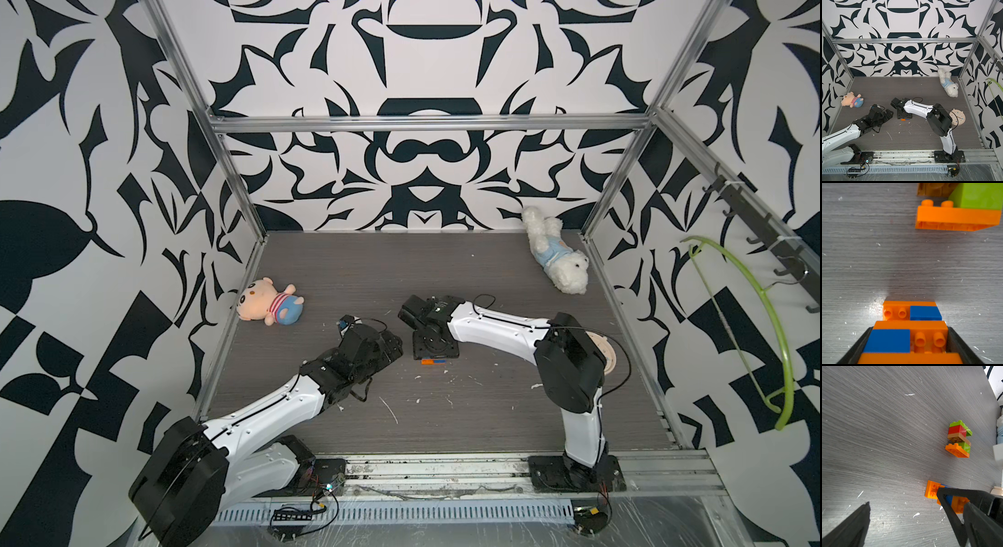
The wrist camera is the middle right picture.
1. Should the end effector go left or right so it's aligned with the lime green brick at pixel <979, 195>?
Looks like right.
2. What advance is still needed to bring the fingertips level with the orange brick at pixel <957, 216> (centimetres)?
About 2.4 cm, forward only.
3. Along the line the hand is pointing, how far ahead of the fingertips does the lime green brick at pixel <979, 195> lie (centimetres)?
2.7 cm from the fingertips.
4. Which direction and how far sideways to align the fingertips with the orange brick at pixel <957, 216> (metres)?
Roughly 0.033 m to the right.
